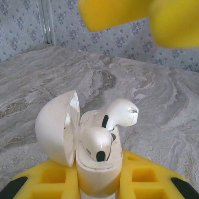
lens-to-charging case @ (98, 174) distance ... 6.2 cm
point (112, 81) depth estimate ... 50.6 cm
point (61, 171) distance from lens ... 6.8 cm
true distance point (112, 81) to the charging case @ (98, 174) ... 45.4 cm
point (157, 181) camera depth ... 6.2 cm
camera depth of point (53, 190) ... 5.5 cm
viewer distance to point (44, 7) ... 71.5 cm
